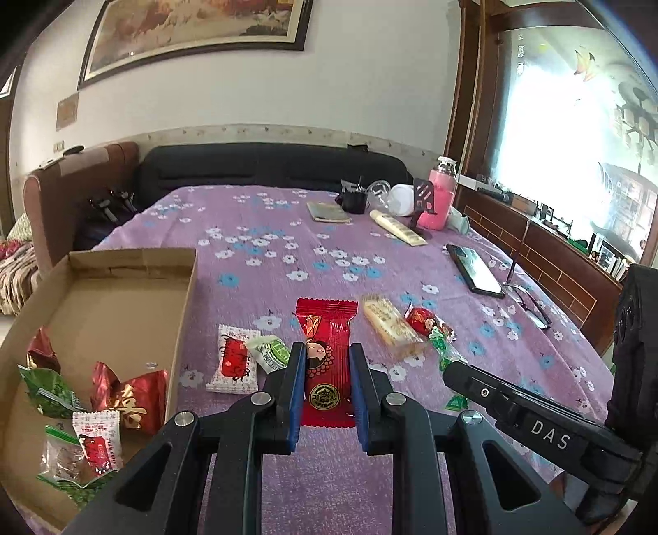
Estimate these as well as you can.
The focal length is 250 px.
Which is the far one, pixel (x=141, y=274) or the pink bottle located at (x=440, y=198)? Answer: pink bottle located at (x=440, y=198)
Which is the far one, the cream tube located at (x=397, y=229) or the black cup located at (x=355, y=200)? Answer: black cup
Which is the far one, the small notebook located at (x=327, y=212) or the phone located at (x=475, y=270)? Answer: small notebook
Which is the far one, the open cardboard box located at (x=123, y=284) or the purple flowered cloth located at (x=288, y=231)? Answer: purple flowered cloth
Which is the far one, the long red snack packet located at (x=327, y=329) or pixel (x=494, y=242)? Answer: pixel (x=494, y=242)
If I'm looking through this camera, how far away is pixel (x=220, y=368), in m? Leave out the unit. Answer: 0.174
